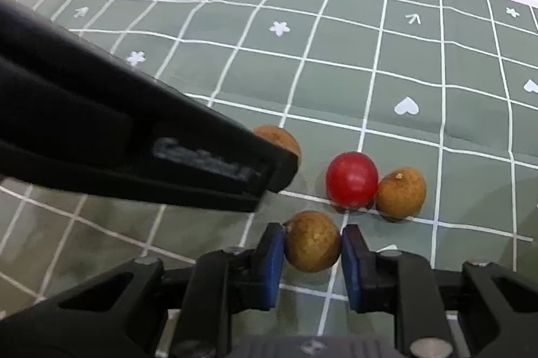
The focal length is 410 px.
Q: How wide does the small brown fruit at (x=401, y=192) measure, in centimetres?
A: 2.5 cm
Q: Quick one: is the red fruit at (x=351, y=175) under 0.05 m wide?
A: yes
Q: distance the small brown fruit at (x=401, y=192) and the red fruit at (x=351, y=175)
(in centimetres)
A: 2.6 cm
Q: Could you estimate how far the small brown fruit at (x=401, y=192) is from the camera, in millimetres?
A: 192 mm
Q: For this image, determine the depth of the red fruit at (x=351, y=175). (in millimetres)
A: 197 mm
